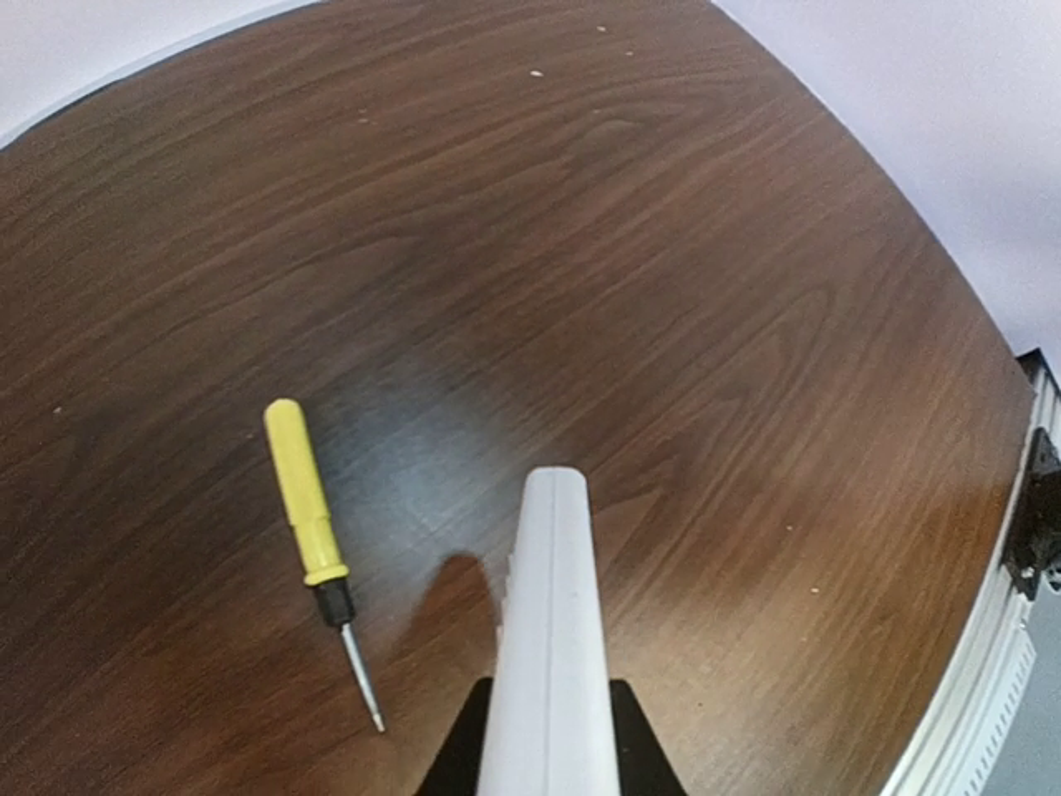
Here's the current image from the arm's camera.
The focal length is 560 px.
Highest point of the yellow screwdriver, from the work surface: 1.7 cm.
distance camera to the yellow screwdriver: 21.3 cm.
